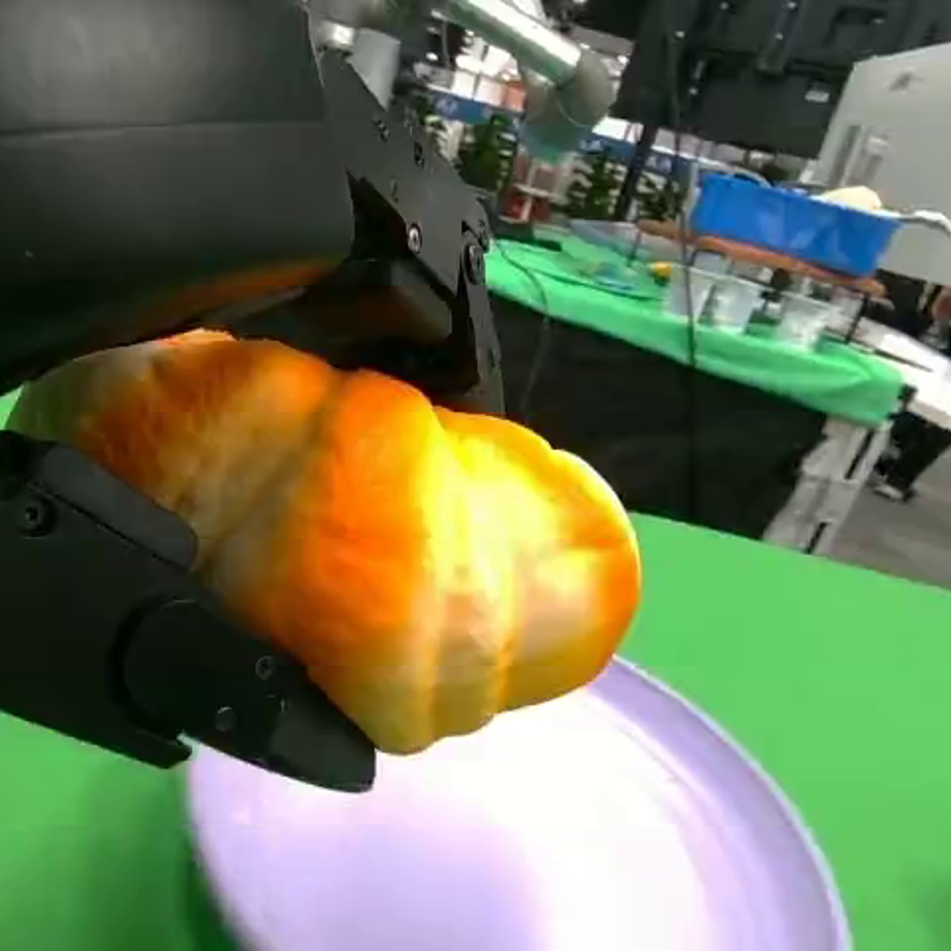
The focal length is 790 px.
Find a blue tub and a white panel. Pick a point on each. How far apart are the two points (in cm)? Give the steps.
Blue tub: at (785, 220), depth ~ 97.5 cm
White panel: at (924, 149), depth ~ 129.6 cm
Gap across the image ~ 46.8 cm
Depth gap = 129.6 - 97.5 = 32.1 cm
Straight-line distance = sqrt(gap across the image**2 + depth gap**2) = sqrt(46.8**2 + 32.1**2) = 56.8 cm
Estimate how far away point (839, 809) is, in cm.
30.4
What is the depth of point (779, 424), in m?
0.977
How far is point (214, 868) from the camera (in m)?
0.193
